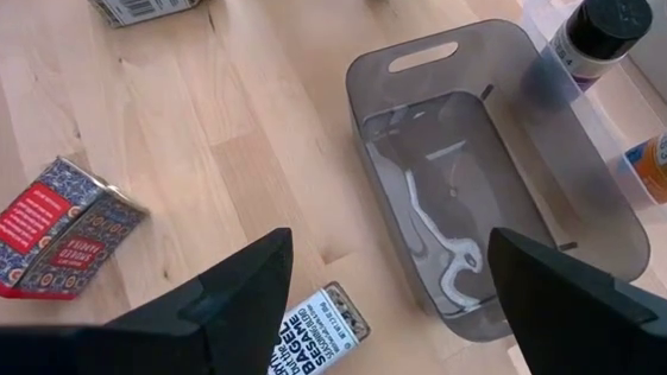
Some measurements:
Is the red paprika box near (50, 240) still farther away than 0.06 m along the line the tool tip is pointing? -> Yes
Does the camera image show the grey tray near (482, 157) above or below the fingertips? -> Above
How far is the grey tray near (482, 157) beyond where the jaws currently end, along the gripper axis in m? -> 0.223
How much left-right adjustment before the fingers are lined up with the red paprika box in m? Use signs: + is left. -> +0.195
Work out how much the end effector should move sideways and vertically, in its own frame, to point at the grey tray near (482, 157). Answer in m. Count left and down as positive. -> (-0.095, +0.041)
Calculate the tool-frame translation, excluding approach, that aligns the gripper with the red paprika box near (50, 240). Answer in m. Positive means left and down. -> (+0.195, +0.057)
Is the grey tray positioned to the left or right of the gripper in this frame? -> right
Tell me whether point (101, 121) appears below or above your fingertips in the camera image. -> Above
